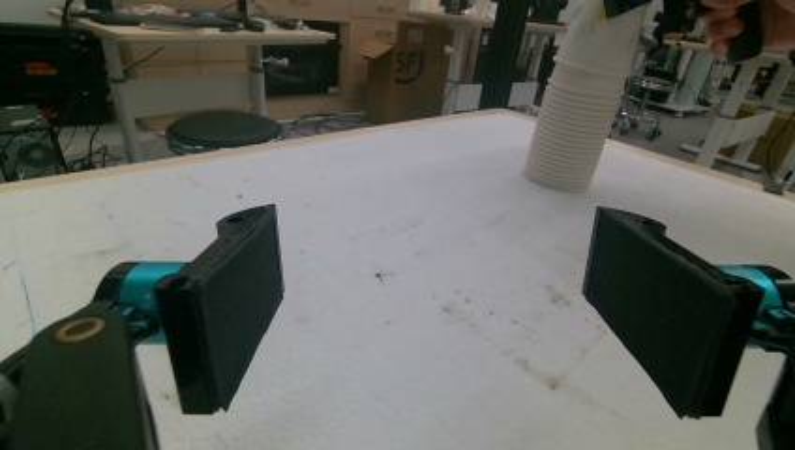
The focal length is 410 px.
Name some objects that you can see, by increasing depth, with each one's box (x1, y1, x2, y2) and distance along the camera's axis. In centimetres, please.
white desk: [0, 112, 795, 450], 25.0 cm
black round stool: [165, 111, 283, 156], 112.5 cm
black computer keyboard: [90, 13, 238, 28], 128.3 cm
white desk: [77, 19, 334, 163], 161.1 cm
white desk: [407, 9, 566, 114], 229.8 cm
cardboard box: [358, 22, 452, 124], 259.5 cm
wooden drawer cabinet: [351, 21, 398, 47], 276.0 cm
office chair: [613, 34, 675, 141], 349.1 cm

